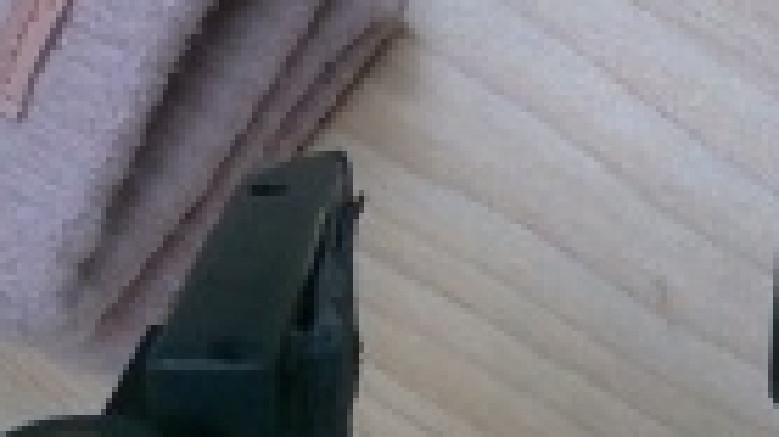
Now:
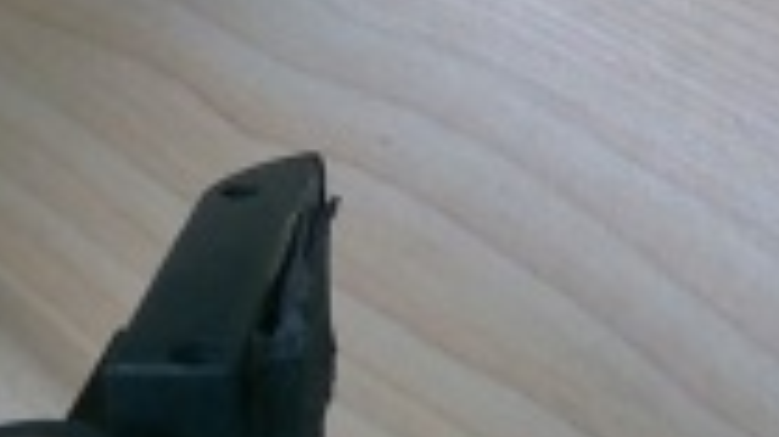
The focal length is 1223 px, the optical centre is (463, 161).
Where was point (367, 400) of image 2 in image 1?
hidden
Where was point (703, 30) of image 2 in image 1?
out of view
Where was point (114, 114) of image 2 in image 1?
out of view
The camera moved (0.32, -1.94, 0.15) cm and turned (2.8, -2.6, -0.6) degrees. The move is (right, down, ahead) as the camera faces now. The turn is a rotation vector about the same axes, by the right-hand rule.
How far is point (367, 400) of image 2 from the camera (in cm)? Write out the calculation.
Match in image 1: hidden, so can't triangulate
Estimated depth ~ 18.9 cm
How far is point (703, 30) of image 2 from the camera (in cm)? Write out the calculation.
Match in image 1: out of view, so can't triangulate
Estimated depth ~ 20.8 cm
